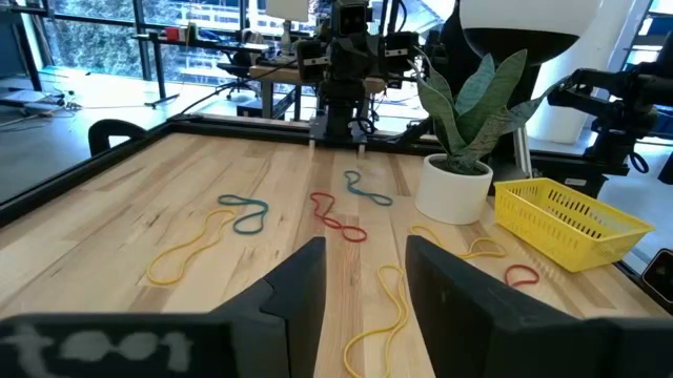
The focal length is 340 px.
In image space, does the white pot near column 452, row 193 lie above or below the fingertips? In the picture, the white pot near column 452, row 193 is above the fingertips.
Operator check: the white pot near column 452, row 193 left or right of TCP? Right, no doubt.
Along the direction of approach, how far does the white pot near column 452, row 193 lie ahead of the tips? Still 33.9 cm.
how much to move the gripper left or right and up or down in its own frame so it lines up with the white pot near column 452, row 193 Go 14.3 cm right and 10.4 cm down.
